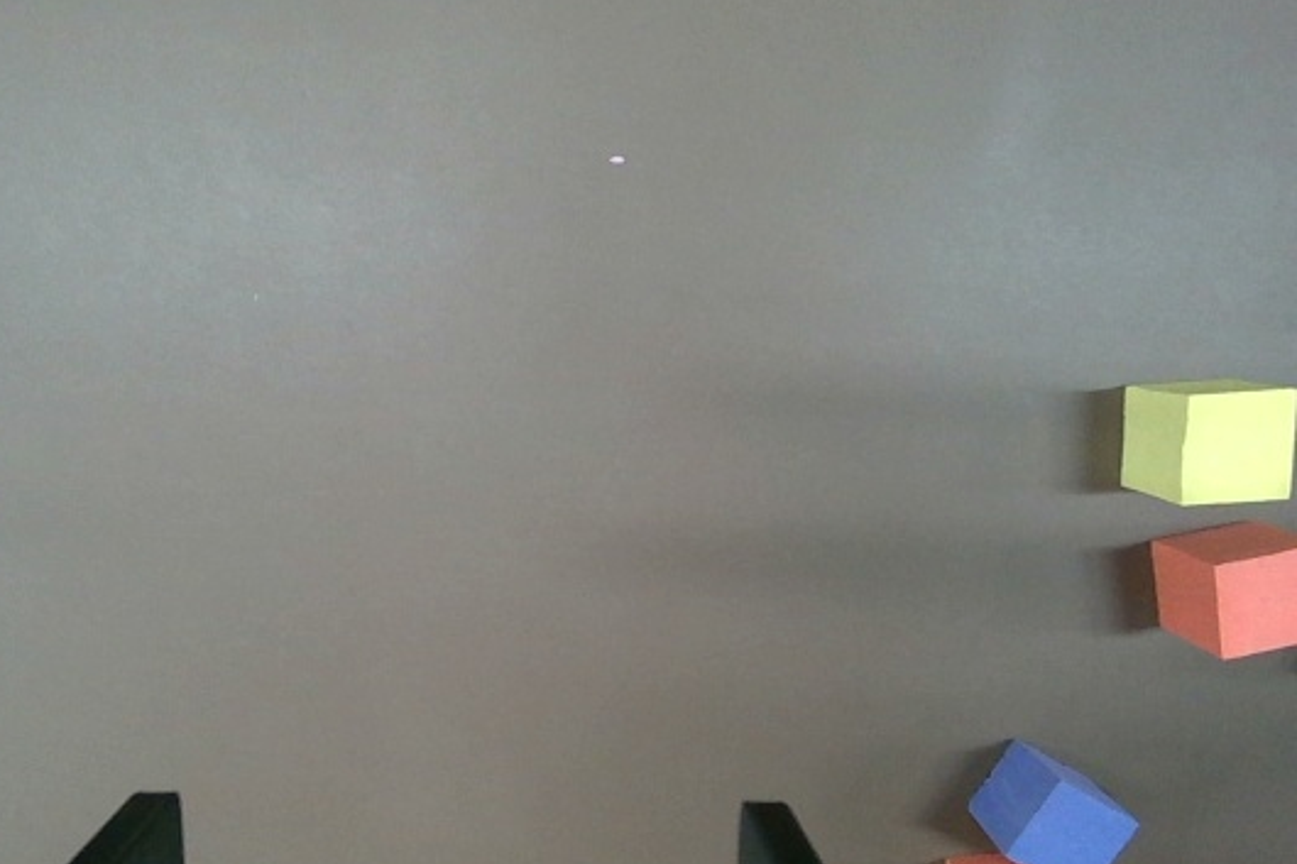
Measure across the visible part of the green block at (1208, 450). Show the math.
Actual size ≈ 7.0 cm
Edges: (1208, 380), (1208, 502)
Size in the image = 502 − 380 = 122 px
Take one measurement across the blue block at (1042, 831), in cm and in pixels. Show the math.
Actual size ≈ 6.5 cm
Edges: (1021, 863), (1081, 776)
Size in the image = √((1081 − 1021)² + (863 − 776)²) = 106 px
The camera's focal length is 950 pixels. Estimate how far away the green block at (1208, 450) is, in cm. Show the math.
Distance from the camera = focal length × actual size ÷ size in the image = 950 × 7.0 ÷ 122 = 54.5 cm
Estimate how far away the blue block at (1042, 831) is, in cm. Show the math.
Distance from the camera = focal length × actual size ÷ size in the image = 950 × 6.5 ÷ 106 = 58.3 cm
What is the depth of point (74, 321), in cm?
58.9
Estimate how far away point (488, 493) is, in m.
0.604
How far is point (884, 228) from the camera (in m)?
0.566
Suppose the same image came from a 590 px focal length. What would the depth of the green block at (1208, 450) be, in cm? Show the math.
Distance from the camera = focal length × actual size ÷ size in the image = 590 × 7.0 ÷ 122 = 33.9 cm
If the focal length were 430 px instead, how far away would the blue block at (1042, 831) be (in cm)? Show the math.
Distance from the camera = focal length × actual size ÷ size in the image = 430 × 6.5 ÷ 106 = 26.4 cm
